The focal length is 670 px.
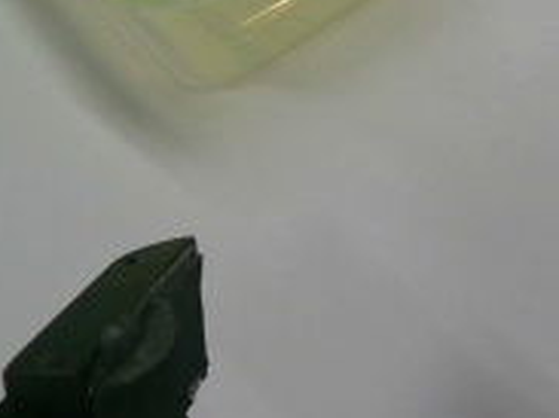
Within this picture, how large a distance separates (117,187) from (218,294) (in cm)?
5.0

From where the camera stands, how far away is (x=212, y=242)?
185 millimetres

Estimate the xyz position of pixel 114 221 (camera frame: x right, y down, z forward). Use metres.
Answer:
(-0.046, 0.004, 0.197)

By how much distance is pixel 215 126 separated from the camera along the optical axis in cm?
20.7

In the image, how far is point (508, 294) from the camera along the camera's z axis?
0.509 ft

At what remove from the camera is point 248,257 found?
17.9 centimetres

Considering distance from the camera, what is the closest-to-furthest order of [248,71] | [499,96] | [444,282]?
[444,282] → [499,96] → [248,71]

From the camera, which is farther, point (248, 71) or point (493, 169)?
point (248, 71)

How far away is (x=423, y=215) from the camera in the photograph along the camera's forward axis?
6.80 inches

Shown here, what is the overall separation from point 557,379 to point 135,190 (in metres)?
0.127

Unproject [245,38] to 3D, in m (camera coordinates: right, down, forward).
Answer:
(-0.010, -0.055, 0.223)

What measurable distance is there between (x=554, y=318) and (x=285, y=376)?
0.066 m

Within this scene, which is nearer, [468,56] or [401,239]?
[401,239]

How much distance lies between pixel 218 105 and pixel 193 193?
0.107ft

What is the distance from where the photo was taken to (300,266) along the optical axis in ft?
0.570

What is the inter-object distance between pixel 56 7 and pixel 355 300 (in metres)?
0.164

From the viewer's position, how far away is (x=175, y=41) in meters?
0.231

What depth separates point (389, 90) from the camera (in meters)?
0.198

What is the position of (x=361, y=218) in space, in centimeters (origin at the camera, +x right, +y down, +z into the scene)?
(2.2, 0.2, 17.7)

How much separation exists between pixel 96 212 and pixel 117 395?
134 mm

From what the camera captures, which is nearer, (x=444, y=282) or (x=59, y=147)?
(x=444, y=282)

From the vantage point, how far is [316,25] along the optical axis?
220mm

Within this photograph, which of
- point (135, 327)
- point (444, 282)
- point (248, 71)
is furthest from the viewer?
point (248, 71)
